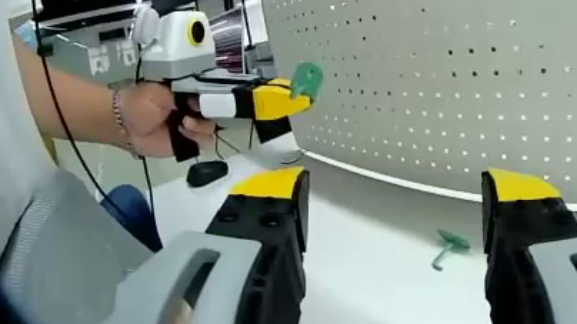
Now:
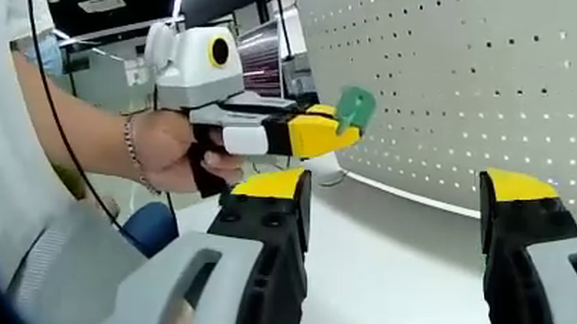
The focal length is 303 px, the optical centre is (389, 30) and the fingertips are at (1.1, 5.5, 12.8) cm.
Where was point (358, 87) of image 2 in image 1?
[311, 63]
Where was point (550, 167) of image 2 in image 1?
[503, 143]
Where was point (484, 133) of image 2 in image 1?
[441, 112]
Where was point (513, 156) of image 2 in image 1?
[469, 133]
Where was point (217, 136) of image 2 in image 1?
[194, 102]
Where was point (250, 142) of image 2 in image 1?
[222, 106]
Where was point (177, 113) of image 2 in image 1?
[160, 84]
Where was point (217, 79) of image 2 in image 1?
[194, 55]
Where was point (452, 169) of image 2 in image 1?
[412, 146]
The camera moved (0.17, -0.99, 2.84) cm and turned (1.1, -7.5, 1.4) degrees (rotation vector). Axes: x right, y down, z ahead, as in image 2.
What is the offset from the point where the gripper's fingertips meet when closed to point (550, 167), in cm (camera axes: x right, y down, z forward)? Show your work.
Match in image 1: (503, 143)
Lens distortion: too large to triangulate
Estimated depth ≈ 25.8 cm
Right of the camera ≈ 16.7 cm
Down from the camera ≈ 14.2 cm
From the fingertips = (right, down, depth) - fingertips = (16.7, 14.2, 25.8) - (1.1, 5.5, 12.8) = (15.6, 8.7, 13.0) cm
Would closing now pinch that exact spot? no
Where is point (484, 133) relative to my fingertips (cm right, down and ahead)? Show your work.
Match in image 1: (441, 112)
Lens distortion: too large to triangulate
Estimated depth ≈ 31.2 cm
Right of the camera ≈ 10.6 cm
Down from the camera ≈ 11.4 cm
From the fingertips = (right, down, depth) - fingertips = (10.6, 11.4, 31.2) - (1.1, 5.5, 12.8) = (9.5, 5.9, 18.4) cm
Would closing now pinch that exact spot? no
